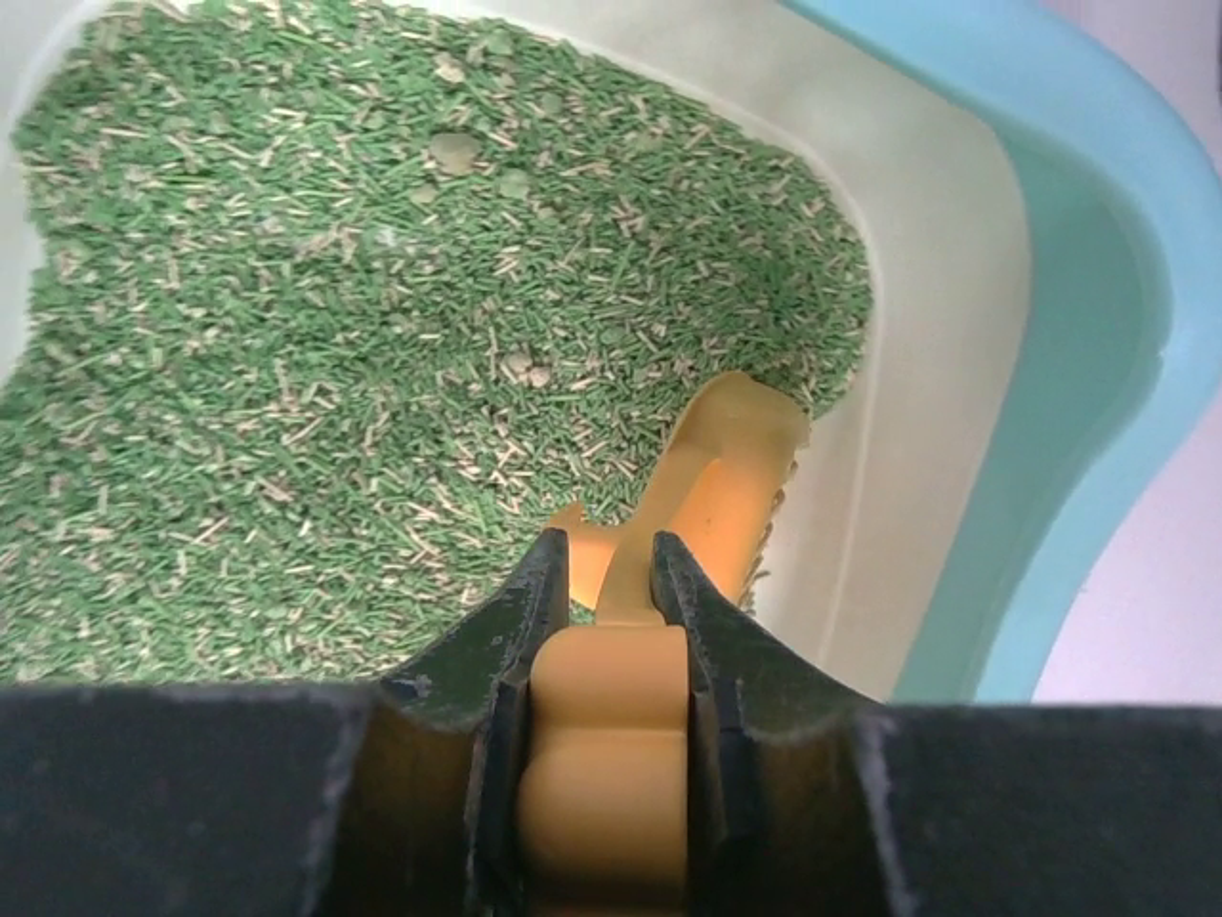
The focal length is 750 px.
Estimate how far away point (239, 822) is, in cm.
3.4
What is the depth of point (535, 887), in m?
0.072
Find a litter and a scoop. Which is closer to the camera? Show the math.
Litter: pixel (346, 344), depth ≈ 25.7 cm
Scoop: pixel (716, 480), depth ≈ 18.8 cm
Compare the depths: 18.8 < 25.7
Closer to the camera: scoop
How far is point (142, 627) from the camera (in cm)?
27.2
